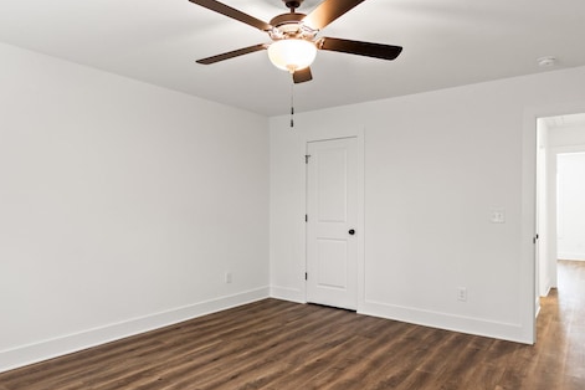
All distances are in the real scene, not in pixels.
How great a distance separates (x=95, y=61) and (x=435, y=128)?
11.0 feet

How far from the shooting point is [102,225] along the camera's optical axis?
3809 mm

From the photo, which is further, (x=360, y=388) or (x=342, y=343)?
(x=342, y=343)

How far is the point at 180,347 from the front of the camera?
3.65 meters

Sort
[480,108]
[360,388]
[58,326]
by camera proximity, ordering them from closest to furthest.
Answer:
1. [360,388]
2. [58,326]
3. [480,108]

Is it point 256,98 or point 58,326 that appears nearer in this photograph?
point 58,326

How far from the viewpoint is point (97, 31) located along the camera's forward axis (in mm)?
3004

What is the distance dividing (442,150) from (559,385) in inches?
94.0

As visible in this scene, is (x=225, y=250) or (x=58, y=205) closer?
(x=58, y=205)

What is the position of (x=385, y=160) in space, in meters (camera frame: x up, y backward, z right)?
(0.38, -4.80, 1.06)

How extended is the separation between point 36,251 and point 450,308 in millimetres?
3906

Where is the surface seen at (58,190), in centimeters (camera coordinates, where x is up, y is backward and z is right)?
(3, -350, -198)

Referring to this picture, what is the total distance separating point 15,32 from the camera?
9.91 feet

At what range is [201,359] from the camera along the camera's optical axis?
3355 mm

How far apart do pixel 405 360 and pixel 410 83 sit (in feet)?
8.61

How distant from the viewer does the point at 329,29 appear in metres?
2.97

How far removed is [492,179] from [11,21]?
4.17 m

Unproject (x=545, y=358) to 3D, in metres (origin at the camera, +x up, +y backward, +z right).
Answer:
(-1.37, -3.43, 2.12)

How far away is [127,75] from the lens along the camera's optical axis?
397 centimetres

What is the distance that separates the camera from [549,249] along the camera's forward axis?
6308mm

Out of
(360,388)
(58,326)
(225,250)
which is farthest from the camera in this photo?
(225,250)

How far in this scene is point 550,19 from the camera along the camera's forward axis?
9.18 ft

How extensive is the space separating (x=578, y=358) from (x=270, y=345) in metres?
2.60
